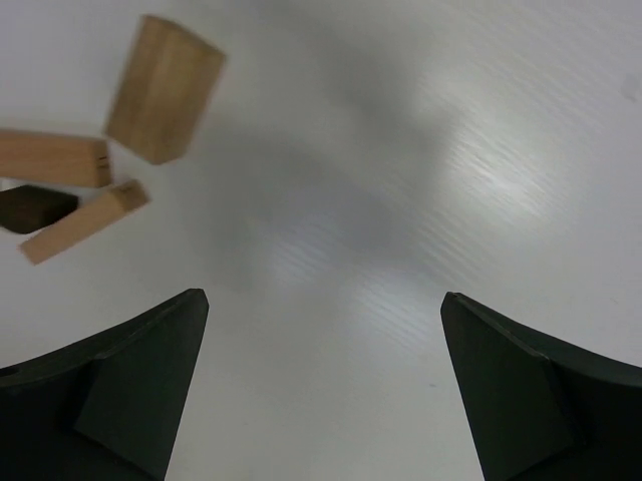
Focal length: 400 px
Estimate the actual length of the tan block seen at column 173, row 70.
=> 6.2 cm
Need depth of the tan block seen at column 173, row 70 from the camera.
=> 17.3 cm
